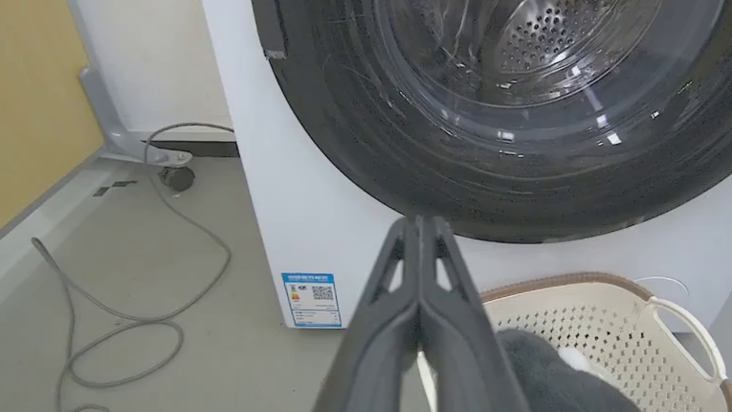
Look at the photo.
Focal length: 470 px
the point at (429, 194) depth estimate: 478 millimetres.
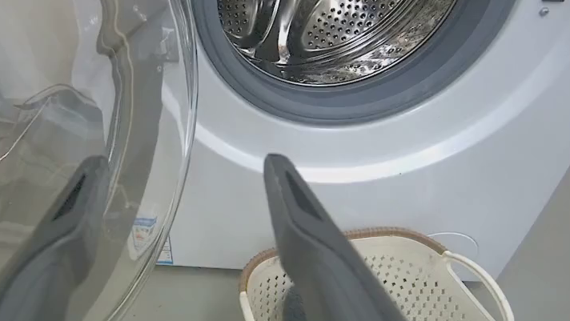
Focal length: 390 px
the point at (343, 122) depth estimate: 518 millimetres.
